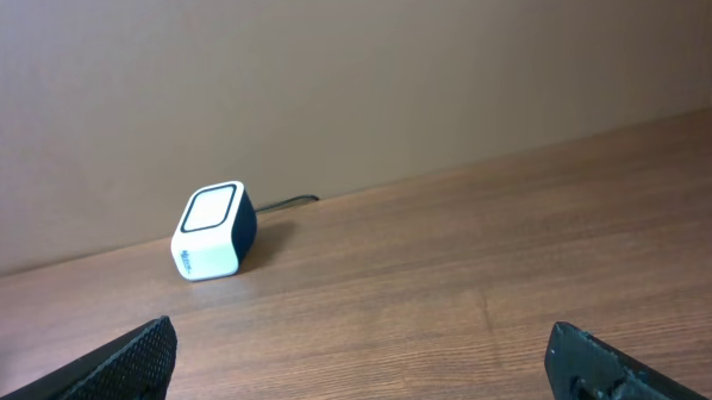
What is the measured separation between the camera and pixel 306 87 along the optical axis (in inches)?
22.40

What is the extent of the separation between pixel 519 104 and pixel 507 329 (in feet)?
1.24

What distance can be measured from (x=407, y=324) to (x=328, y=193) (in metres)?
0.34

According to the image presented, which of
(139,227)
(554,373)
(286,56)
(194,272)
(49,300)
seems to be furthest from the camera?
(139,227)

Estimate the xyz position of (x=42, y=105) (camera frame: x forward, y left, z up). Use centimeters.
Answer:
(59.1, 48.1, 14.5)

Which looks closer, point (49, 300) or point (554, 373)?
point (554, 373)

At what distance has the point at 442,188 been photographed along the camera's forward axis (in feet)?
1.86

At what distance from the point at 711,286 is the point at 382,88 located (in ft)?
1.40

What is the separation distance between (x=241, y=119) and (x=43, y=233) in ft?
1.45

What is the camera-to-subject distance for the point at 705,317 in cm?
27.5

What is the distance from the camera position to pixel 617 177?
1.530 feet

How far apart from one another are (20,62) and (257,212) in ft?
1.32

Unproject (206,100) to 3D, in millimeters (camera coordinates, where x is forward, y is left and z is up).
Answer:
(582, 225, 150)

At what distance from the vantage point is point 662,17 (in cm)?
51.3

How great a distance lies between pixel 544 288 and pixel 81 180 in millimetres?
708

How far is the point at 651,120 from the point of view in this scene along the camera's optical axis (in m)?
0.57

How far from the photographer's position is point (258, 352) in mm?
367

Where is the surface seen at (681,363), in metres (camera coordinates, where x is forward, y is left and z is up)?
(0.251, -0.215, -0.108)

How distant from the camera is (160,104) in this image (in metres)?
0.59

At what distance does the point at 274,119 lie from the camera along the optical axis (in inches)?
23.31

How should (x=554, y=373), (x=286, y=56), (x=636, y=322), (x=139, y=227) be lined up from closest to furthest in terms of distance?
(x=554, y=373) < (x=636, y=322) < (x=286, y=56) < (x=139, y=227)

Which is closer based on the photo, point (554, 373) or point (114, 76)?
point (554, 373)

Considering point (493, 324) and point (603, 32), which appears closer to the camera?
point (493, 324)
